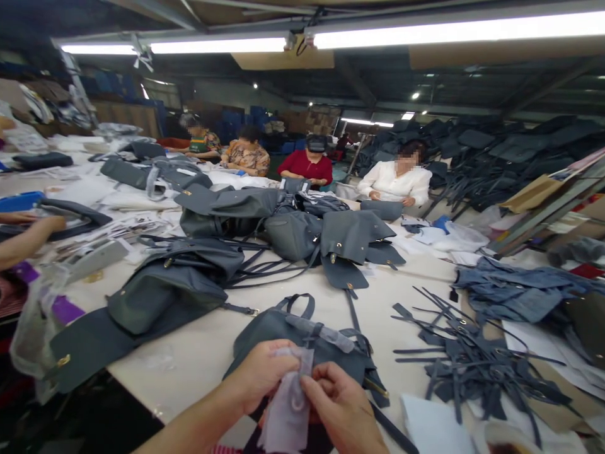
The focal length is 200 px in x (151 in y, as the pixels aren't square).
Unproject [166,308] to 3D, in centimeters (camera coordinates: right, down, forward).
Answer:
(-37.0, 29.3, 51.2)

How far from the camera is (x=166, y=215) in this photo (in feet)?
3.201

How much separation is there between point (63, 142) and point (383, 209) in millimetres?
2972

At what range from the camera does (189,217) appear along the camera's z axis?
82.1 cm

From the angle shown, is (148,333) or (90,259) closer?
(148,333)

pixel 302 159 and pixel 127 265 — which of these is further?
pixel 302 159

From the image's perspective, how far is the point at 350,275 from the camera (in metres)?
0.813

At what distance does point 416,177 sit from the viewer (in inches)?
62.51

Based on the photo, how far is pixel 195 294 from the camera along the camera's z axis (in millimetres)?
519

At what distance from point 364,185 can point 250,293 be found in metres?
1.435

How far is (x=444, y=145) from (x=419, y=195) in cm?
93.4

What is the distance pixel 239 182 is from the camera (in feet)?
4.339

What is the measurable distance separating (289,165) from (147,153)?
45.41 inches

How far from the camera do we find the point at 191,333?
1.690 ft

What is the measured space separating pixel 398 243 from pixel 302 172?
48.83 inches

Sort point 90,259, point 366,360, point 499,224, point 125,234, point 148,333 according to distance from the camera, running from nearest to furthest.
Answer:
point 366,360 < point 148,333 < point 90,259 < point 125,234 < point 499,224

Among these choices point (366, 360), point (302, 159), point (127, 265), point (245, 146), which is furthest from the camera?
point (302, 159)

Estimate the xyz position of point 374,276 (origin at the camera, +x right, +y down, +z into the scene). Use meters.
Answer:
(0.295, 0.273, 0.851)

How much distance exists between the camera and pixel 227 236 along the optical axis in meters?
0.919

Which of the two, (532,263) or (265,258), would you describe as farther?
(532,263)

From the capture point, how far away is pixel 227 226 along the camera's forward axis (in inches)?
34.40

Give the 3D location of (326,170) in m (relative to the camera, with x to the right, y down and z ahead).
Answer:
(0.223, -0.734, 1.950)

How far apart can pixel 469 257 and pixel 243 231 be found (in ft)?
3.896
